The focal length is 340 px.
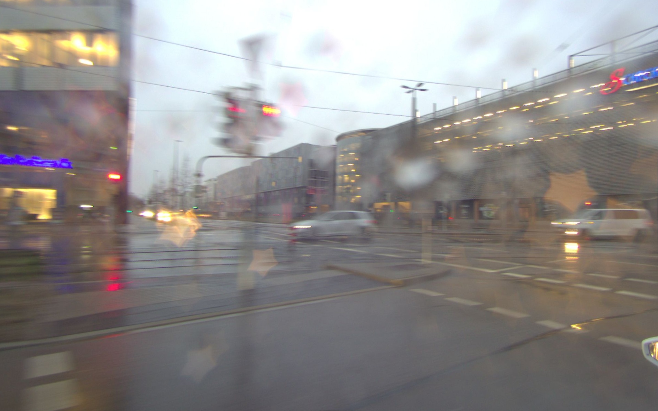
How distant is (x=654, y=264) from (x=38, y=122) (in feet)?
133

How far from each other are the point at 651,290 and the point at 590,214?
17.7 metres

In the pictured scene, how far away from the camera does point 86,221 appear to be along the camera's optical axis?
28.3 meters

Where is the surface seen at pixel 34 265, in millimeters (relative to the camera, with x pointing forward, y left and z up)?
(7590, 6688, -1249)

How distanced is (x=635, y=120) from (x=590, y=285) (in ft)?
176

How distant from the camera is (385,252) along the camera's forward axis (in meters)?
11.1

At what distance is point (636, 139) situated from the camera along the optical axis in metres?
44.7

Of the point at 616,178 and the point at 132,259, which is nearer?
the point at 132,259

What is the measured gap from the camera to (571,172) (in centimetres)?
5116

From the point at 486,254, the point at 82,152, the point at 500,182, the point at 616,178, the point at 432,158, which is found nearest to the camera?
the point at 486,254

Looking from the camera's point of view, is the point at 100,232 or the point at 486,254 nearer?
the point at 486,254

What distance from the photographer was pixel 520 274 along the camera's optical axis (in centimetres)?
761

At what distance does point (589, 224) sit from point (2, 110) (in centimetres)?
4215

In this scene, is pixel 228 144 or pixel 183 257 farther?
pixel 183 257

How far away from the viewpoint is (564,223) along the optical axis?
21.6 meters

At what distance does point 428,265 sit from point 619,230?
19913mm

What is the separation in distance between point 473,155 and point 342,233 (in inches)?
2235

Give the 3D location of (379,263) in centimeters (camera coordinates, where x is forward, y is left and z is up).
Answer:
(817, -117, -129)

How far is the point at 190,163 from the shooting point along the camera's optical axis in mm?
32908

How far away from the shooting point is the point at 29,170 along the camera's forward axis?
24.6m

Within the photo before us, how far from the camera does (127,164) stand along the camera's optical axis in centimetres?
2766

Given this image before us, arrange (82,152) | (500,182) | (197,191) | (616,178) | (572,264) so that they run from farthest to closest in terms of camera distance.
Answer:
(616,178) → (500,182) → (82,152) → (197,191) → (572,264)

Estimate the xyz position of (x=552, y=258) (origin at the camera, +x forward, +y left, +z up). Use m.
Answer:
(10.23, -6.71, -1.47)
